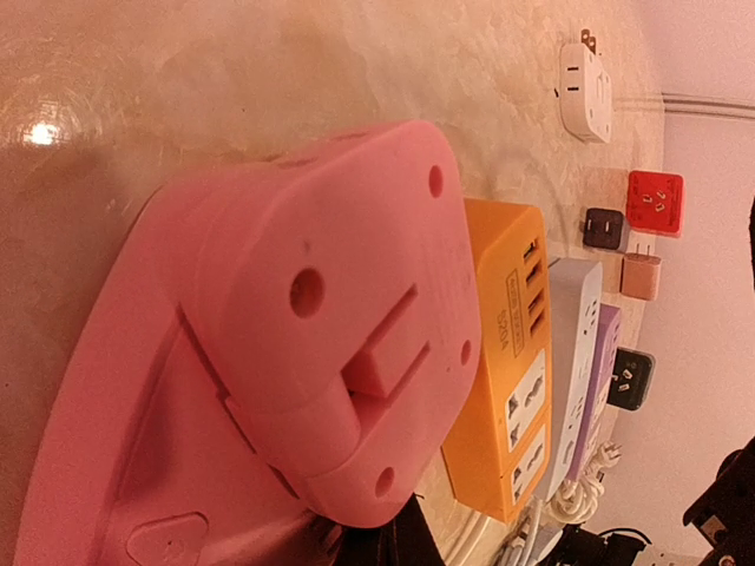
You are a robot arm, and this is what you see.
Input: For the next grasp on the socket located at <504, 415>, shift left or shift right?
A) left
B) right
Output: B) right
